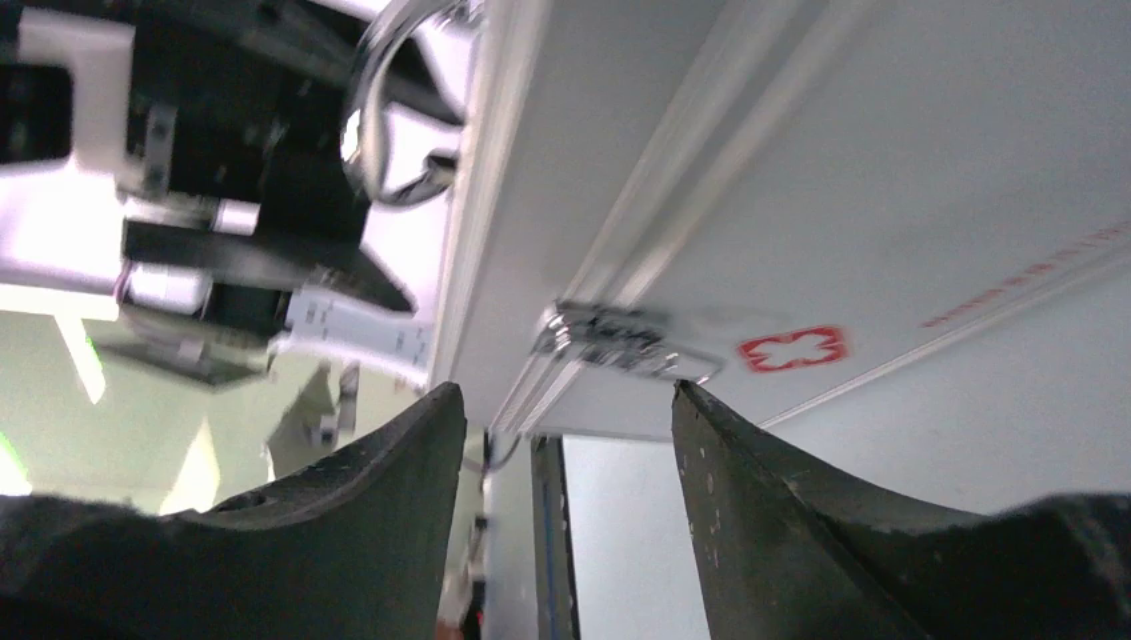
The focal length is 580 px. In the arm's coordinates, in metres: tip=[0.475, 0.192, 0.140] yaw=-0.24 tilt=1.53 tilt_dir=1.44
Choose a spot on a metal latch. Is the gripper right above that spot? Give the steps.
Metal latch: pixel (602, 336)
Where the gripper would land: (939, 442)
Gap right in the image ≈ -0.004 m
Gap up in the image ≈ 0.020 m
Image right, in the arm's axes = (cos(yaw), sin(yaw)) = (cos(-0.24), sin(-0.24)) = (0.971, -0.238)
Image up, in the arm's axes = (-sin(yaw), cos(yaw)) = (0.238, 0.971)
Move = gap right × image right + gap up × image up = -0.004 × (0.971, -0.238) + 0.020 × (0.238, 0.971) = (0.001, 0.020) m
New position = tip + move = (0.475, 0.192) + (0.001, 0.020) = (0.476, 0.212) m
Distance to move = √(0.001² + 0.020²) = 0.02002 m
Lined up (within 0.02 m)? 0.02002 ≥ 0.02, so no
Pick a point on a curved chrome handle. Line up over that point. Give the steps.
Curved chrome handle: pixel (367, 132)
Where the gripper would land: (939, 442)
Gap right in the image ≈ -0.006 m
Gap up in the image ≈ 0.082 m
Image right, in the arm's axes = (cos(yaw), sin(yaw)) = (cos(-0.24), sin(-0.24)) = (0.971, -0.238)
Image up, in the arm's axes = (-sin(yaw), cos(yaw)) = (0.238, 0.971)
Move = gap right × image right + gap up × image up = -0.006 × (0.971, -0.238) + 0.082 × (0.238, 0.971) = (0.014, 0.081) m
New position = tip + move = (0.475, 0.192) + (0.014, 0.081) = (0.489, 0.273) m
Distance to move = √(0.014² + 0.081²) = 0.082 m
Lined up before the move (within 0.02 m)? 0.082 ≥ 0.02, so no
